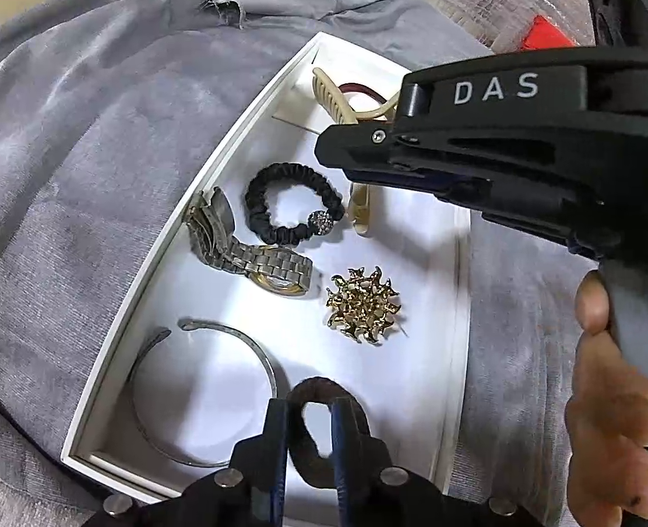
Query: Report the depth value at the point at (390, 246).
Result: 0.211 meters
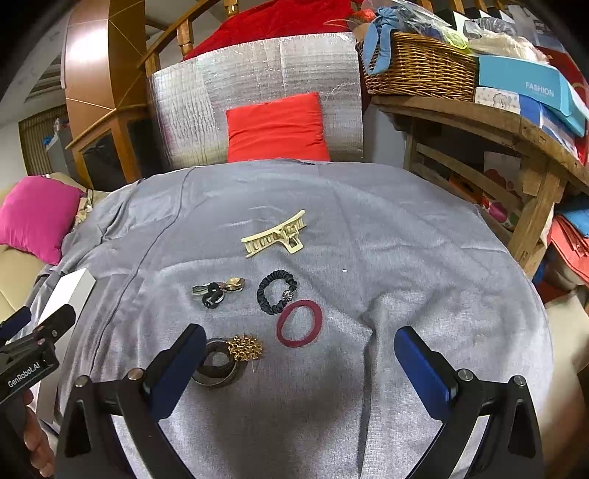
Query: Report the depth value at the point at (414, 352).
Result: 0.083 meters
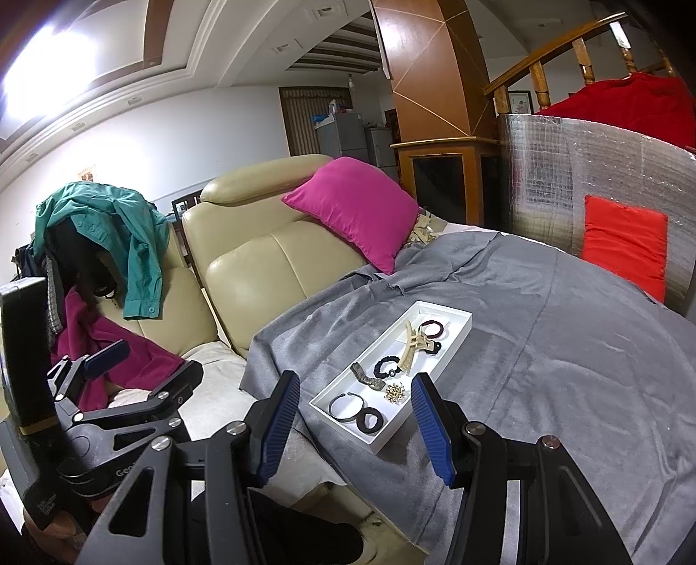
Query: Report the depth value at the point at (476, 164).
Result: 0.886 meters
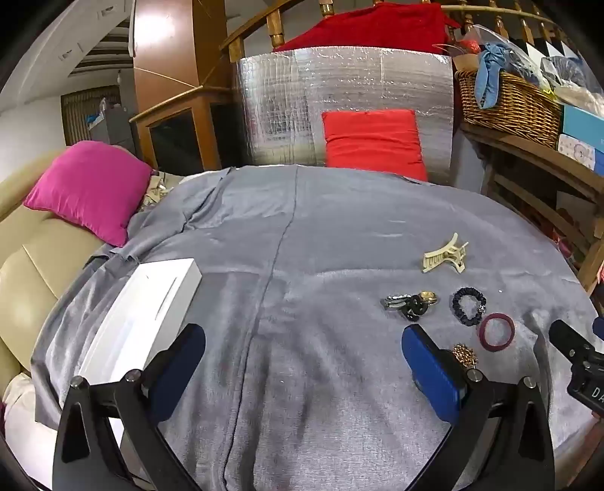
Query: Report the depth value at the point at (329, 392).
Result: 0.209 meters
